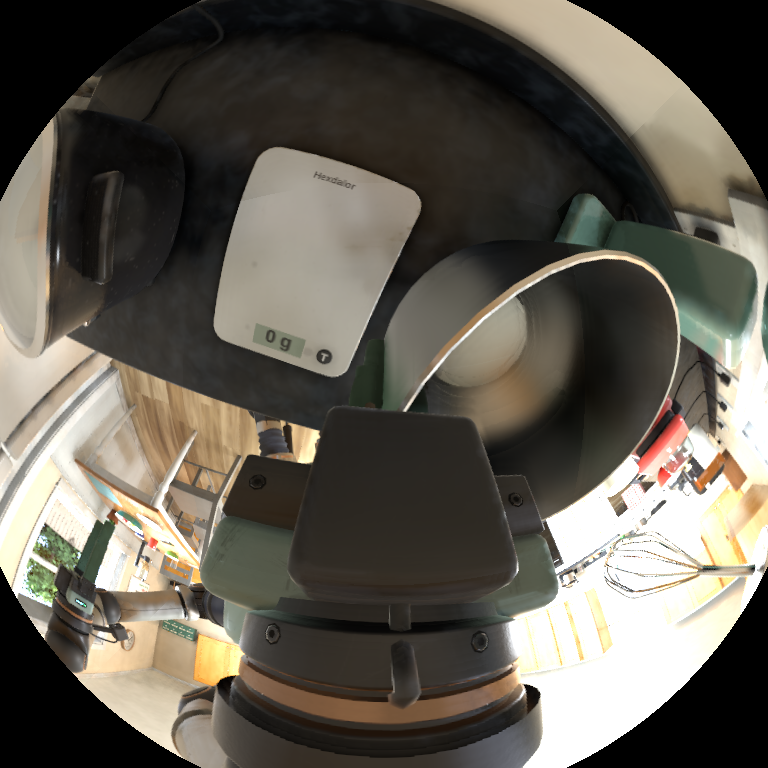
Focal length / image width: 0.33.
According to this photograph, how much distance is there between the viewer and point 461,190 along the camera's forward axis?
0.656 ft

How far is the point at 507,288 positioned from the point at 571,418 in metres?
0.205

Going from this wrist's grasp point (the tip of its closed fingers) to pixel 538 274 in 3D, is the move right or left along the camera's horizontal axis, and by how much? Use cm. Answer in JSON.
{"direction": "right", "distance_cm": 4.1}

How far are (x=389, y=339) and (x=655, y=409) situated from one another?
0.201 m

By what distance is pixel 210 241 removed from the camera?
0.207 m

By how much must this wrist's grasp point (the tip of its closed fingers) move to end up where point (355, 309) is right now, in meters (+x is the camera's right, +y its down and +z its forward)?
(-0.032, -0.054, 0.083)

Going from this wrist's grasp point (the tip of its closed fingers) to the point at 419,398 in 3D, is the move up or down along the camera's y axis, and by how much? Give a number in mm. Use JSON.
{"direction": "down", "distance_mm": 27}

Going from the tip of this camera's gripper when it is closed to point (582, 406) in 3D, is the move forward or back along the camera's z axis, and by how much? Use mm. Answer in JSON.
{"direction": "forward", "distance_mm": 20}

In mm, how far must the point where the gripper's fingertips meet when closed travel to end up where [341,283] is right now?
111

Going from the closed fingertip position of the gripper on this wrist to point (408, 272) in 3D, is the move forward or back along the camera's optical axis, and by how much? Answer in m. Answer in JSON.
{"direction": "forward", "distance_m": 0.082}

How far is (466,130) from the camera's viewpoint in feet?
0.523

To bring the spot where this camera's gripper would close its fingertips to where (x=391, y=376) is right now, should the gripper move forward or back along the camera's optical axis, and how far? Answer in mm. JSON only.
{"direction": "back", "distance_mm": 60}

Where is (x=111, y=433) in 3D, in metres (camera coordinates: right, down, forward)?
(-1.990, 0.362, 1.080)

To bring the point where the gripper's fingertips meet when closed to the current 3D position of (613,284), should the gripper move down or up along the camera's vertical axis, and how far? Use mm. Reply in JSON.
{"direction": "up", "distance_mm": 40}

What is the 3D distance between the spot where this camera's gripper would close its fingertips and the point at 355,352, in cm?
13.6

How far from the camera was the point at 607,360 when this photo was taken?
156 millimetres

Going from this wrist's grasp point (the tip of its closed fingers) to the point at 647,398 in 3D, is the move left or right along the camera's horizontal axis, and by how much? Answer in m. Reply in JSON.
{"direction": "right", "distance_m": 0.192}

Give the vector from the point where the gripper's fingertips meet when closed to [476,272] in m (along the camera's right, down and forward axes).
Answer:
(0.032, -0.021, -0.080)

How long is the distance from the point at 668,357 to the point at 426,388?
206mm

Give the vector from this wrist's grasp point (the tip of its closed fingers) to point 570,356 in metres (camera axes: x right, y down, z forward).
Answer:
(0.177, -0.005, 0.033)
